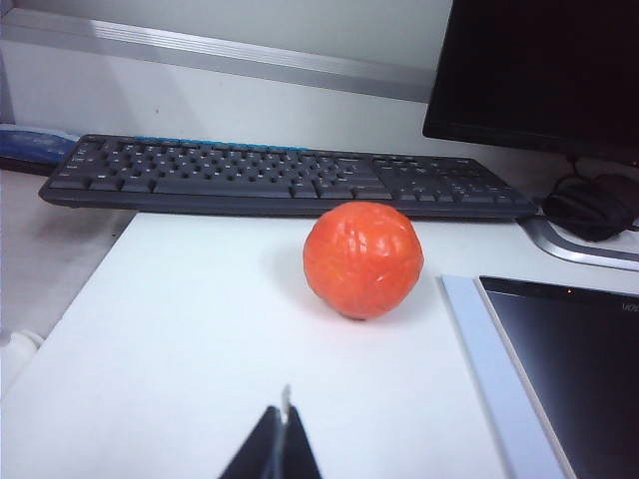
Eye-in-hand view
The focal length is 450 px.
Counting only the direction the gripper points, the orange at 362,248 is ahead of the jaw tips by 15.9 centimeters.
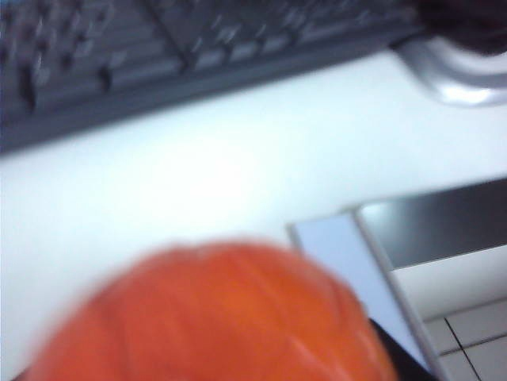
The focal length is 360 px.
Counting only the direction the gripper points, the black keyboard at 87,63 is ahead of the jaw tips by 11.8 centimeters.
